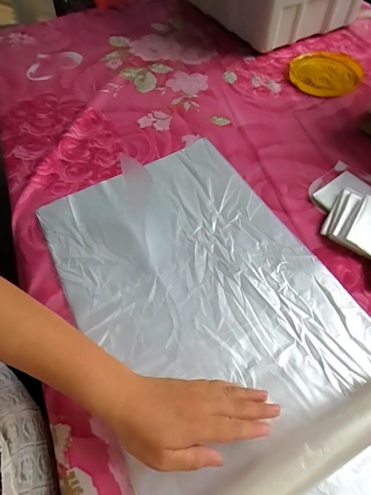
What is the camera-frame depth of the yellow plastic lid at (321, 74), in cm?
64.9
